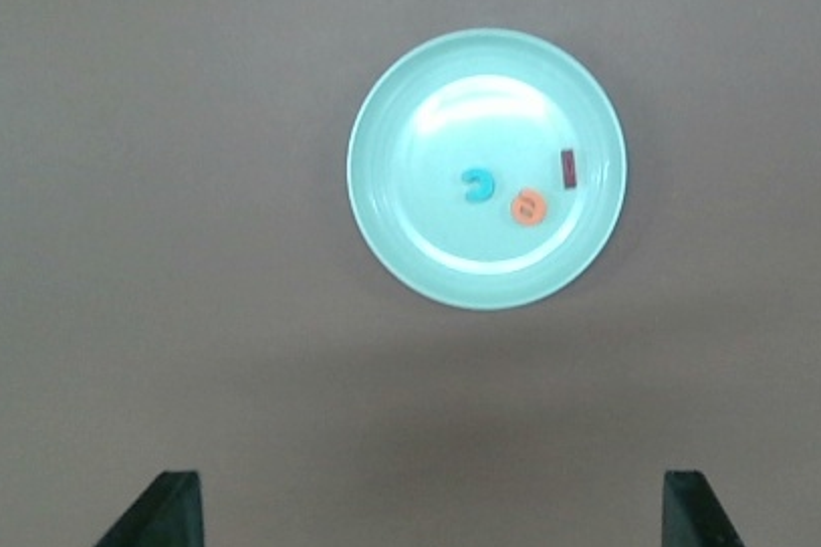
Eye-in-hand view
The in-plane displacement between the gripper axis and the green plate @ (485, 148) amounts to 10 mm right and 58 mm up.
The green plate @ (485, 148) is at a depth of 570 mm.
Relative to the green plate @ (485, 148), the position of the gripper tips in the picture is lower.
